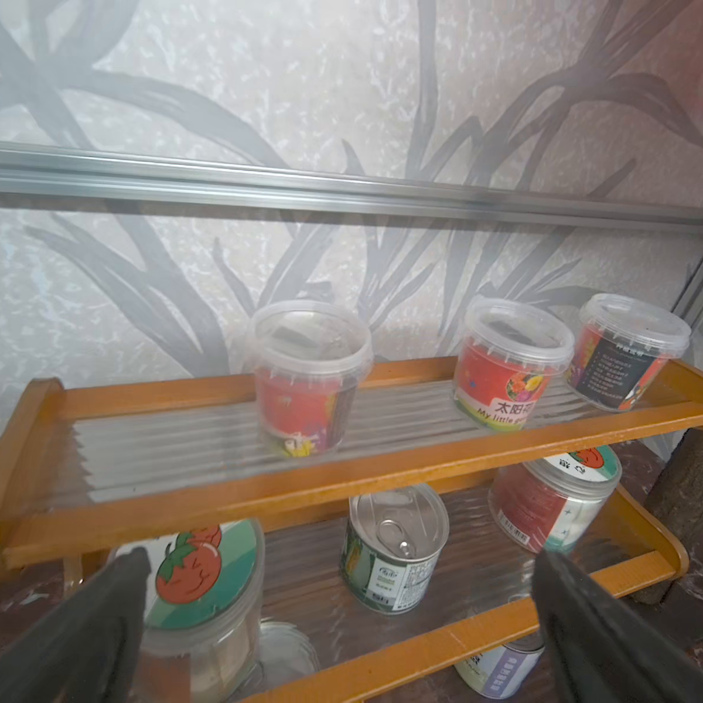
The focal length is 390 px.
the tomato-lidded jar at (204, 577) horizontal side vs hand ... Left.
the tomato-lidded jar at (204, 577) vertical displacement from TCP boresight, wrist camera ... Down by 109 mm.
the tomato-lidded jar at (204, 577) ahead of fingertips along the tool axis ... 75 mm.
